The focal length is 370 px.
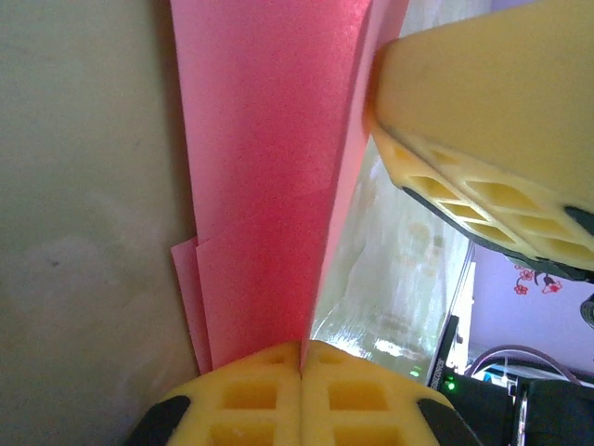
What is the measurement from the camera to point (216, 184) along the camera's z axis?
0.07 meters

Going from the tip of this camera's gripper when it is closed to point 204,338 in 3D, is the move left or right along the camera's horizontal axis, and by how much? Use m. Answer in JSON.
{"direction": "left", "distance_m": 0.020}

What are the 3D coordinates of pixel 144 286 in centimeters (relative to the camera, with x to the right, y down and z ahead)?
(-2.6, 1.1, 6.3)

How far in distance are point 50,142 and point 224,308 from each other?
0.147ft

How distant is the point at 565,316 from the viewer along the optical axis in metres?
0.59

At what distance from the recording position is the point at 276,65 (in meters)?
0.07

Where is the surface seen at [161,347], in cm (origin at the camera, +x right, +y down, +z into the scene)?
(-2.5, 2.3, 6.7)

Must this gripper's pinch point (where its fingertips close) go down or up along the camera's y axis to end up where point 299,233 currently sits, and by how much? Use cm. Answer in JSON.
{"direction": "up", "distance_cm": 2.7}

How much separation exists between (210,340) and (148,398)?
0.61 inches

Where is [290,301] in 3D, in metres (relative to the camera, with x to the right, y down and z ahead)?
(-0.002, 0.020, 0.095)

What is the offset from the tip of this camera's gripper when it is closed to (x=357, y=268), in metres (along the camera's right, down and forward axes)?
(0.024, -0.011, 0.054)

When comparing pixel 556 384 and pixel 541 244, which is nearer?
pixel 541 244

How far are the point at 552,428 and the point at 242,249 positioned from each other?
14.05 inches

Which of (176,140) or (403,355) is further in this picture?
(403,355)

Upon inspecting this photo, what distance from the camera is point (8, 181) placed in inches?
1.73

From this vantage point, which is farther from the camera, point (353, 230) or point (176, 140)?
point (353, 230)

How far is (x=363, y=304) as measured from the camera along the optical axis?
6.32 inches

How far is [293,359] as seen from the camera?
7.9 centimetres

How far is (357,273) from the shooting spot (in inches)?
5.92

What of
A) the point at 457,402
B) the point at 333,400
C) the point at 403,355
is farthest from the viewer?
the point at 457,402

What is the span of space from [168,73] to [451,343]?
42.2 cm

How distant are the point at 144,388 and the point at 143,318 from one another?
0.01 m

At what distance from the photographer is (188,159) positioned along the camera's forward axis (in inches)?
2.59

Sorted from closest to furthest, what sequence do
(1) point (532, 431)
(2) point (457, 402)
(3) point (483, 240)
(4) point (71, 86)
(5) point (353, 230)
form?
1. (4) point (71, 86)
2. (3) point (483, 240)
3. (5) point (353, 230)
4. (1) point (532, 431)
5. (2) point (457, 402)

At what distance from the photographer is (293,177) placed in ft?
0.28

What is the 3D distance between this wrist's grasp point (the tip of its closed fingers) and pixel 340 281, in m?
0.04

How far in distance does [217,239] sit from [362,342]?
0.12 metres
